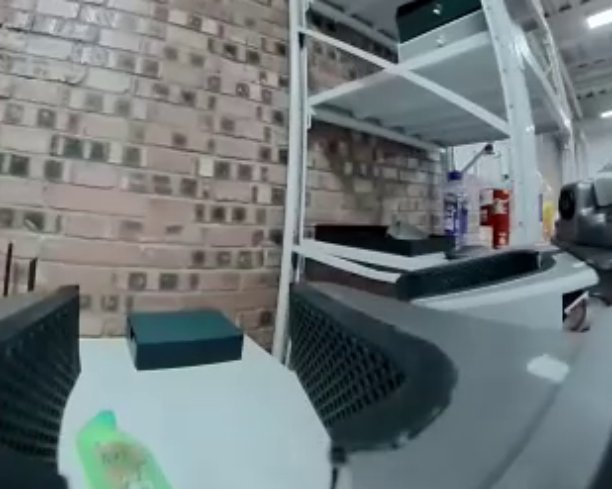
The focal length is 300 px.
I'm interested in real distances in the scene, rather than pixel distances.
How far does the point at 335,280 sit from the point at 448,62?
763 mm

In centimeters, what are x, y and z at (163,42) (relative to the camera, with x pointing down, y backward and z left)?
(-52.6, -59.9, 35.0)

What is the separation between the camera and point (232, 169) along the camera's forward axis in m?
0.799

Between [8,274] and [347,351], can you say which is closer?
[347,351]

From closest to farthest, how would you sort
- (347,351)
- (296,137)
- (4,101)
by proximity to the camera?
1. (347,351)
2. (4,101)
3. (296,137)

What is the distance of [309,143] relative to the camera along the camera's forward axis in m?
0.979

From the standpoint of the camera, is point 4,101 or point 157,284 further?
point 157,284

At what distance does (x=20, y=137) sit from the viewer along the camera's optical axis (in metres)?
0.421

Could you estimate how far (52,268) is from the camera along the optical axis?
528 mm

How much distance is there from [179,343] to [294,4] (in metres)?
1.062

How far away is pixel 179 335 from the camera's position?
0.626 metres

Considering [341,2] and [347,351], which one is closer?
[347,351]

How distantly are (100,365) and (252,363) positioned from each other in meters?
0.332

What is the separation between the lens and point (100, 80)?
0.512m

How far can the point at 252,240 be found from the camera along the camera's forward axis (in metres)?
0.875

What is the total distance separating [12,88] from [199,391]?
774 millimetres

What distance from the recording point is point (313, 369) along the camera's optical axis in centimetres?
9.7

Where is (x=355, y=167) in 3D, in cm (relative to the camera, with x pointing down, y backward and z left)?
(-27.9, -114.6, -19.3)

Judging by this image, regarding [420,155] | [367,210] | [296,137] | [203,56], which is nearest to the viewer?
[203,56]

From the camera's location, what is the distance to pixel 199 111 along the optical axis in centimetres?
70.3

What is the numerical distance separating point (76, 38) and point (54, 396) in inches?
31.30

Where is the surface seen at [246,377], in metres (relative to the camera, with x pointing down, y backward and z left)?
(0.288, -0.655, 0.111)

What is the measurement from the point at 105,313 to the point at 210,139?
0.527 meters
